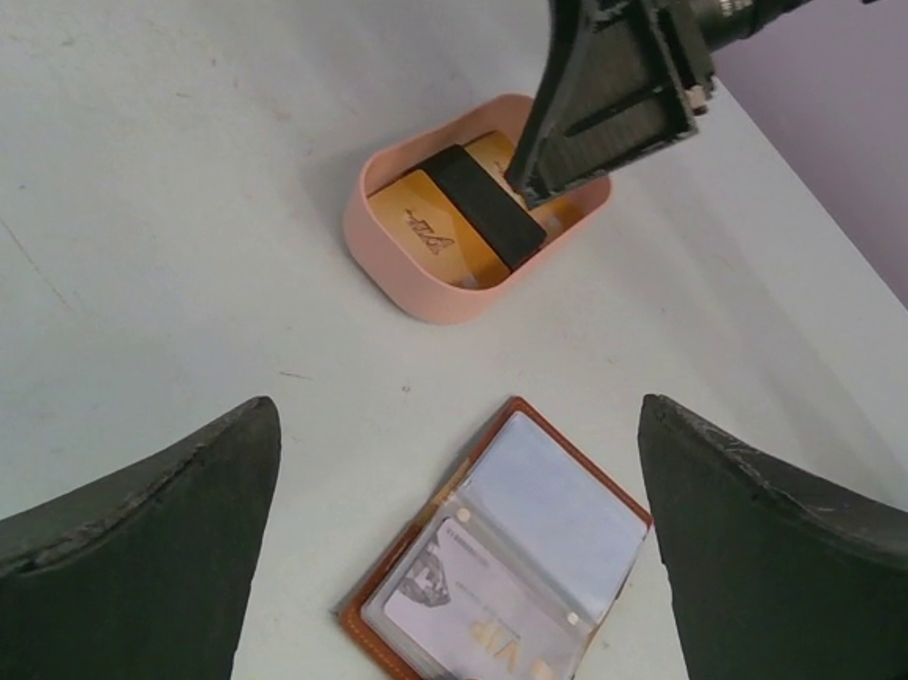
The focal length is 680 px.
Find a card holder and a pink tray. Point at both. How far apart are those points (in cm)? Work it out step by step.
Card holder: at (483, 599), depth ≈ 30.3 cm
Pink tray: at (440, 303), depth ≈ 36.3 cm
Gap across the image ≈ 13.7 cm
Depth gap = 36.3 - 30.3 = 6.0 cm
Straight-line distance = √(gap across the image² + depth gap²) = √(13.7² + 6.0²) = 15.0 cm
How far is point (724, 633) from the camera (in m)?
0.101
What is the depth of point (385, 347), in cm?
36.2
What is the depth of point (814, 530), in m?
0.076
